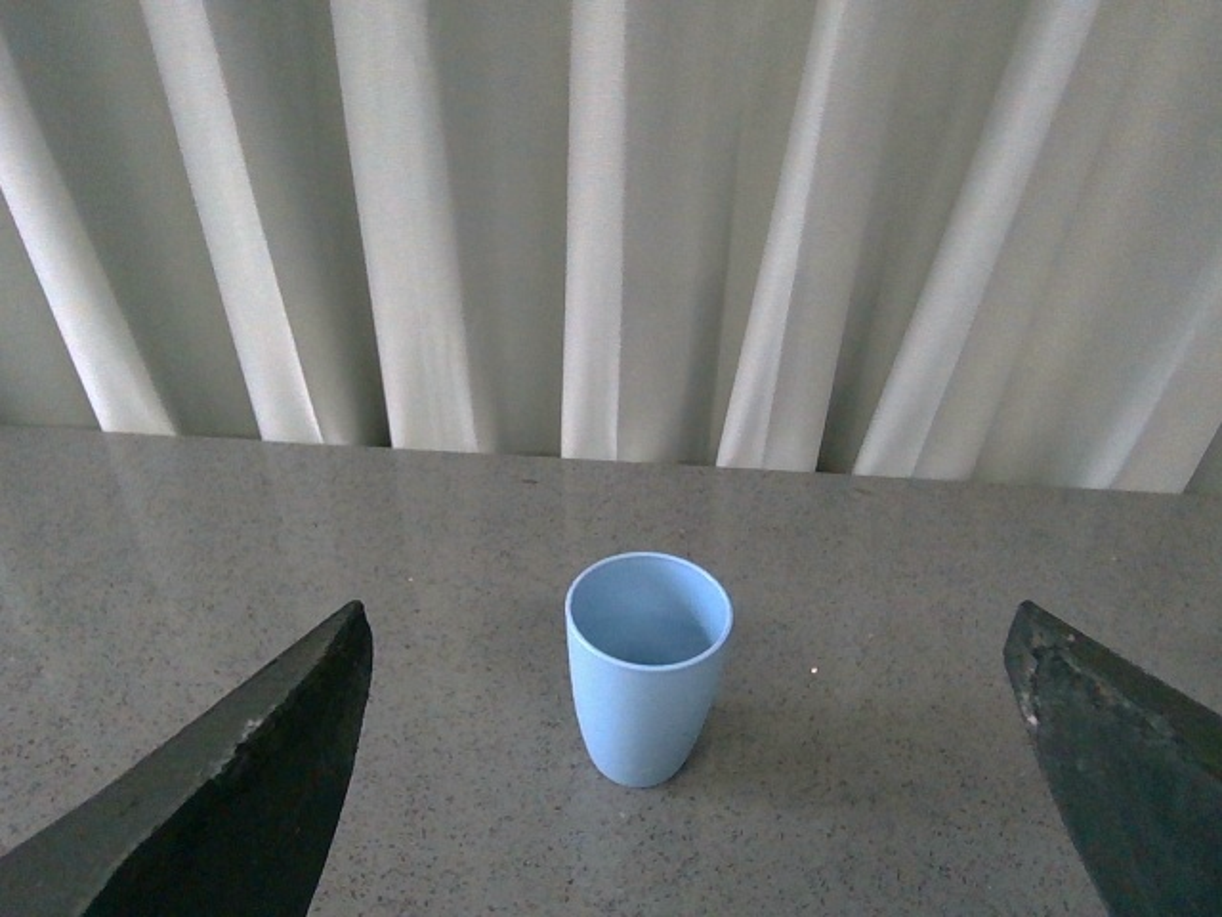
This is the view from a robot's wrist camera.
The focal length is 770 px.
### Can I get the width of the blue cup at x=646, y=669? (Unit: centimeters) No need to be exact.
7 cm

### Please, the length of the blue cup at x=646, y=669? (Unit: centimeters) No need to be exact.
12 cm

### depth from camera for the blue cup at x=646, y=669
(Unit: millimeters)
321 mm

